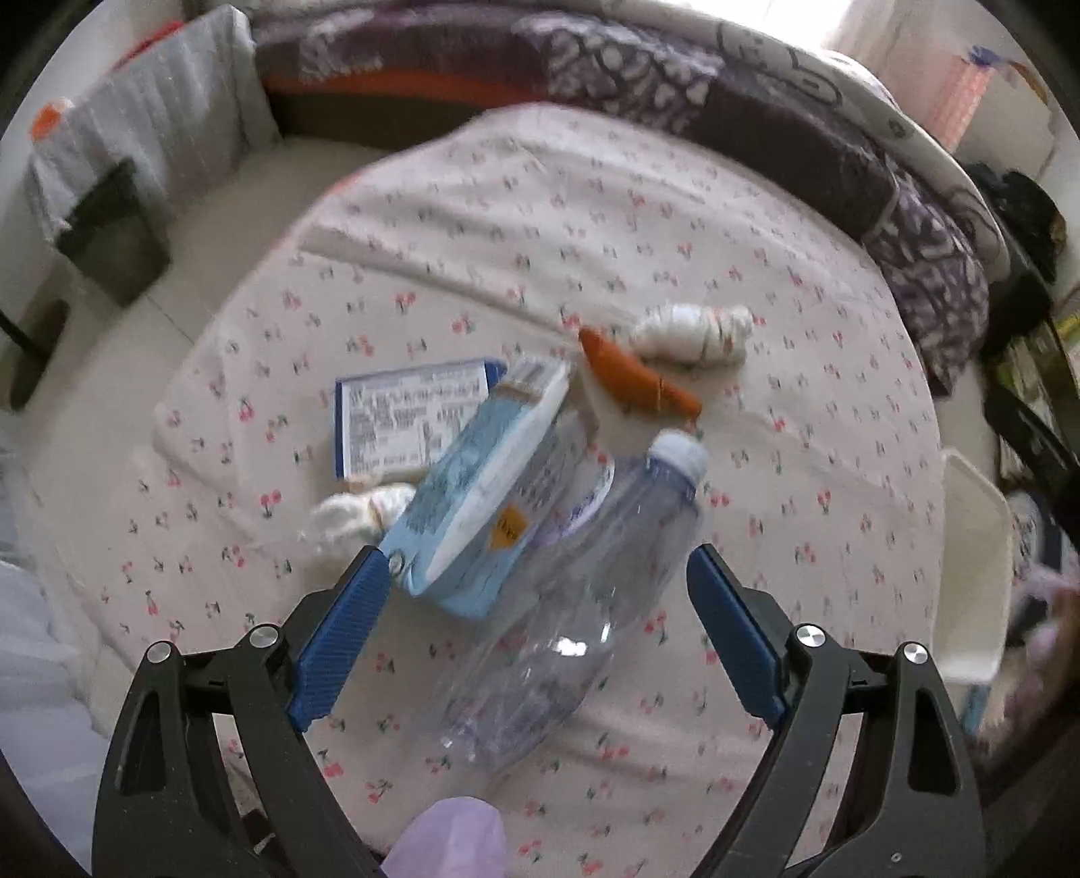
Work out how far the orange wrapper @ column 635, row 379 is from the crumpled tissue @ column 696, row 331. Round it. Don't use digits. five centimetres
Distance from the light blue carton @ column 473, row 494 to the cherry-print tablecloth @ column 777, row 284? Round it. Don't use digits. thirty centimetres
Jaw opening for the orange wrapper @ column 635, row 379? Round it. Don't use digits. three centimetres
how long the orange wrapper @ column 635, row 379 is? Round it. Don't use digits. eight centimetres
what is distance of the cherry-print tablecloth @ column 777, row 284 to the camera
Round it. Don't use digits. twenty-nine centimetres
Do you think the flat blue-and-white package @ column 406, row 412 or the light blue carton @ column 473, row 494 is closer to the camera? the light blue carton
